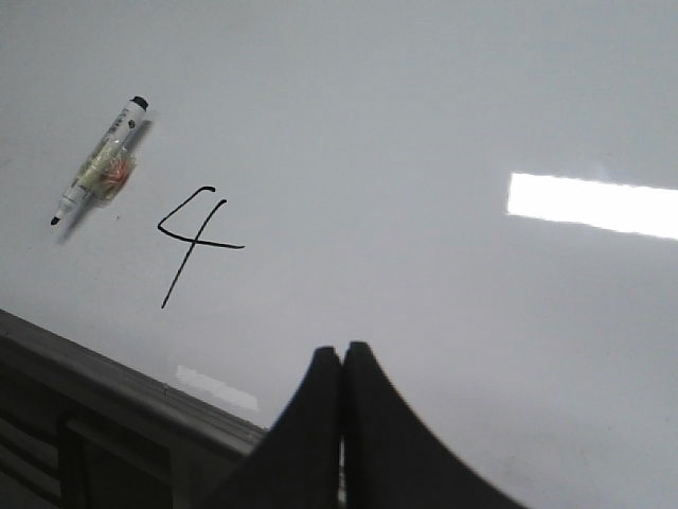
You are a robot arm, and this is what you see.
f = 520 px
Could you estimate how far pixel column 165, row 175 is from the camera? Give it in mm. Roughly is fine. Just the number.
447
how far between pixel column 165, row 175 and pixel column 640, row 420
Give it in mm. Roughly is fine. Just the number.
382
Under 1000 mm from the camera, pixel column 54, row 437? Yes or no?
Yes.
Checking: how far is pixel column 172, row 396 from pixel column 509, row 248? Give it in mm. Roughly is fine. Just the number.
241
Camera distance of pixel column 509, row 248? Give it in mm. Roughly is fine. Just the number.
314
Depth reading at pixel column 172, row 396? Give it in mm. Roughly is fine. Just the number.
352
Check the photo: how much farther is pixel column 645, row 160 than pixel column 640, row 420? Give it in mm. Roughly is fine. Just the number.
50
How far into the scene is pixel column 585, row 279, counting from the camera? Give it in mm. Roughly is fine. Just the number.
291
